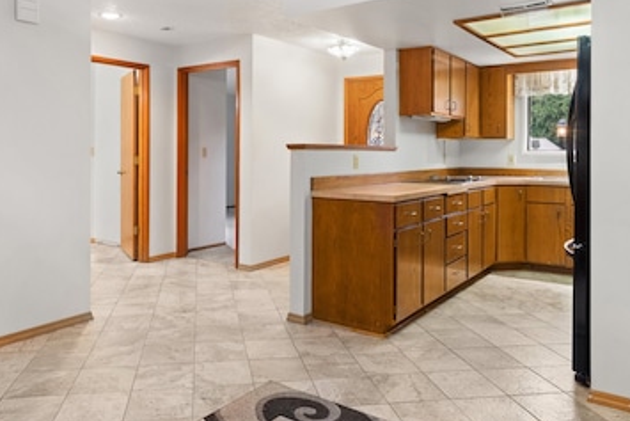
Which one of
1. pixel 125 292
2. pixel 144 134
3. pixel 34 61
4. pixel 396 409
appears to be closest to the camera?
pixel 396 409

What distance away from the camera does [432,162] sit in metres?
5.45

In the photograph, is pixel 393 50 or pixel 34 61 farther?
pixel 393 50

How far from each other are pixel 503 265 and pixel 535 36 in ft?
7.43

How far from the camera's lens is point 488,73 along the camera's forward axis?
5704 millimetres

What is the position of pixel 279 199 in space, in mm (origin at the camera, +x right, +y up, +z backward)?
(-388, 126, -5439)

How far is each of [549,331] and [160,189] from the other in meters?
3.76

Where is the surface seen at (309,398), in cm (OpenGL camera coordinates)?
(-4, -87, -252)

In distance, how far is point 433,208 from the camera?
150 inches

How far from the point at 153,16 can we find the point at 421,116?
8.19 ft

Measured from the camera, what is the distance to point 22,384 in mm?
2571

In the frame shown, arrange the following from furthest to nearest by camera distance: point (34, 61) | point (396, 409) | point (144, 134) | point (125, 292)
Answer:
point (144, 134) > point (125, 292) > point (34, 61) > point (396, 409)

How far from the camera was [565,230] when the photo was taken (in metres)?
5.10

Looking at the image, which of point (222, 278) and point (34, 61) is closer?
point (34, 61)

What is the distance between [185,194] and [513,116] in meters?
3.68

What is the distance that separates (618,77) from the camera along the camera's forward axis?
2.48m

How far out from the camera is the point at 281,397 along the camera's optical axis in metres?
2.52

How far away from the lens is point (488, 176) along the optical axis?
5.96 meters

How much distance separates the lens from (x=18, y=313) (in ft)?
10.3

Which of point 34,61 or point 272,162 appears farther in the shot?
point 272,162

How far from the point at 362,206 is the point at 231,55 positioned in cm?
254

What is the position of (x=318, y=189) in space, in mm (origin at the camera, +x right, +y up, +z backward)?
(13, 161, -3673)

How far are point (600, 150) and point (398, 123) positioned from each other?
2.29 m
